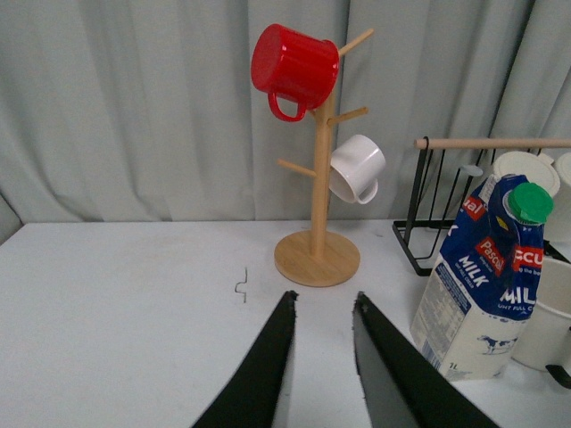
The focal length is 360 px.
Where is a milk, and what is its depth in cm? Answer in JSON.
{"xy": [485, 284], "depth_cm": 30.0}
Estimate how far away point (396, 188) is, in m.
0.577
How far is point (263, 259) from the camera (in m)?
0.533
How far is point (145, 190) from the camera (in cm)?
57.3
